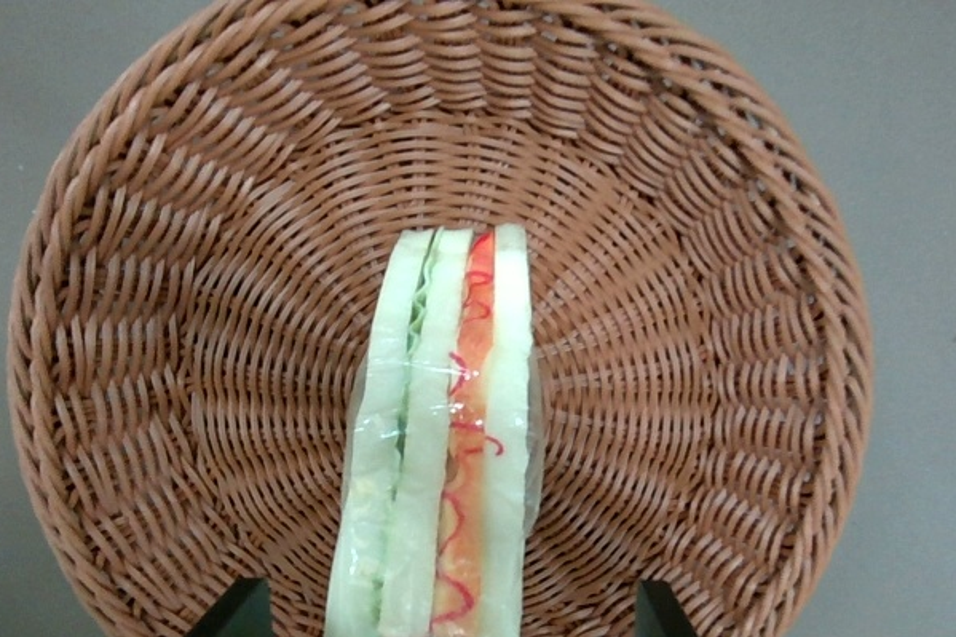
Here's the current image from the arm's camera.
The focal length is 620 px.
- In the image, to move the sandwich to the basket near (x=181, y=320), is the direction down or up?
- Up
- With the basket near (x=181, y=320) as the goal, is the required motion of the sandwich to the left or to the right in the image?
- Left
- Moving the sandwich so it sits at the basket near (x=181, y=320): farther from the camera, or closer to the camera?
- Farther
